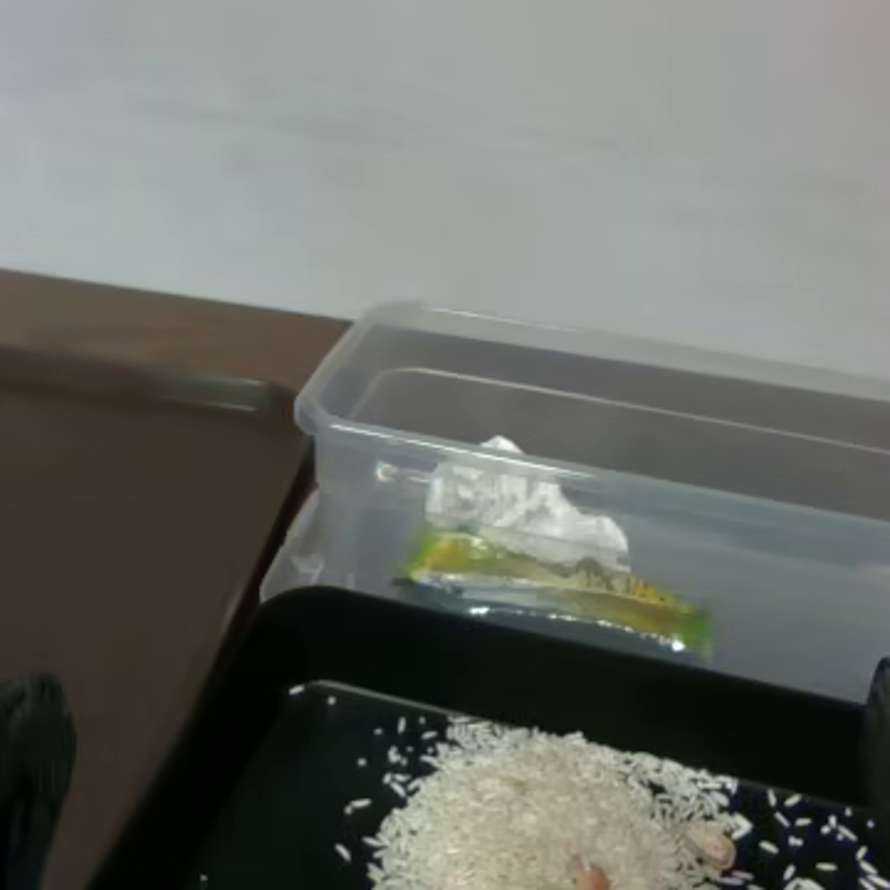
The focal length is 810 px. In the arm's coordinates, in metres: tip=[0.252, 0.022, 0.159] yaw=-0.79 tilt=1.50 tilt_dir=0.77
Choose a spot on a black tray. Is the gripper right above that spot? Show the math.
Black tray: at (241, 824)
Where the gripper would land: below the picture
Offset right in the picture ≈ -0.056 m
Offset up in the picture ≈ 0.100 m
Picture right, in the arm's axes = (cos(yaw), sin(yaw)) = (cos(-0.79), sin(-0.79)) = (0.704, -0.710)
Picture up, in the arm's axes = (-sin(yaw), cos(yaw)) = (0.710, 0.704)
Move = offset right × picture right + offset up × picture up = -0.056 × (0.704, -0.710) + 0.100 × (0.710, 0.704) = (0.032, 0.110) m
New position = tip + move = (0.252, 0.022) + (0.032, 0.110) = (0.284, 0.132) m
Length of the move = √(0.032² + 0.110²) = 0.115 m
Lined up (within 0.02 m)? 0.115 ≥ 0.02, so no
